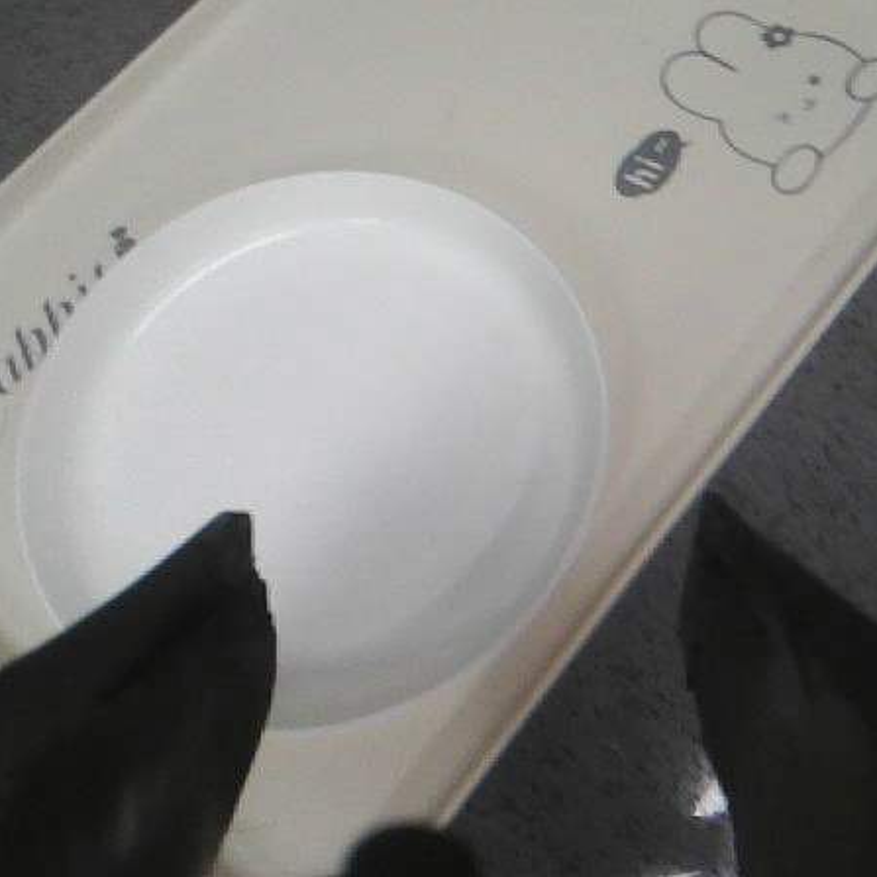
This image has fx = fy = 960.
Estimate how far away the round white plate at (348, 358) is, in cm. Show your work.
True size ~ 17.8 cm
Edges: (74, 318), (568, 558)
Size in pixels = sqrt((568 - 74)**2 + (558 - 318)**2) = 549 px
Distance = focal length * true size / size in pixels = 960 * 17.8 / 549 = 31.1 cm
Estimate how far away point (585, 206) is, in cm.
33.7
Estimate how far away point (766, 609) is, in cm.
9.5
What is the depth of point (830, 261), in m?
0.320
